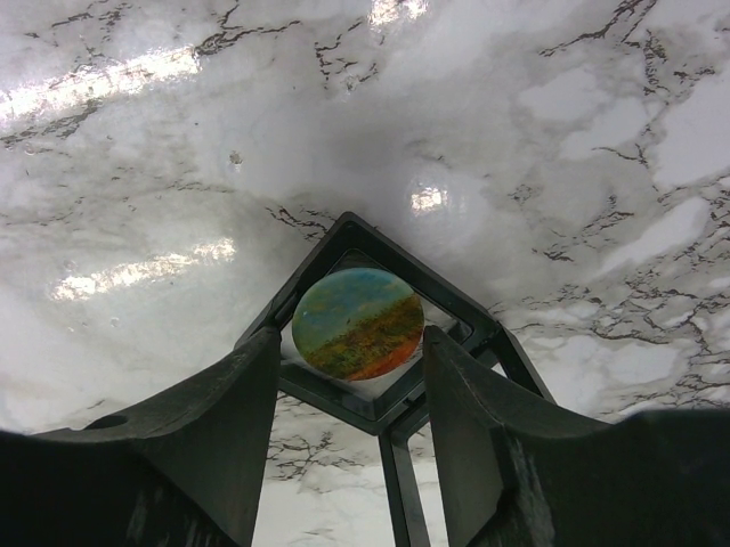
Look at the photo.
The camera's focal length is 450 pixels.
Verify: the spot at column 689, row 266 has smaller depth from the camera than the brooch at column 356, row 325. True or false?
False.
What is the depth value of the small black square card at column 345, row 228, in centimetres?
14.0 centimetres, roughly.
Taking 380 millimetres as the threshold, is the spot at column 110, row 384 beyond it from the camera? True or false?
False.
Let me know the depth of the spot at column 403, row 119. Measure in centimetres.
Depth: 13.1 centimetres.
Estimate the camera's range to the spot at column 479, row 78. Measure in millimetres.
The camera is 127 millimetres from the spot at column 479, row 78.
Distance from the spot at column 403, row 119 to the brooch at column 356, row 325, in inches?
I get 2.5 inches.
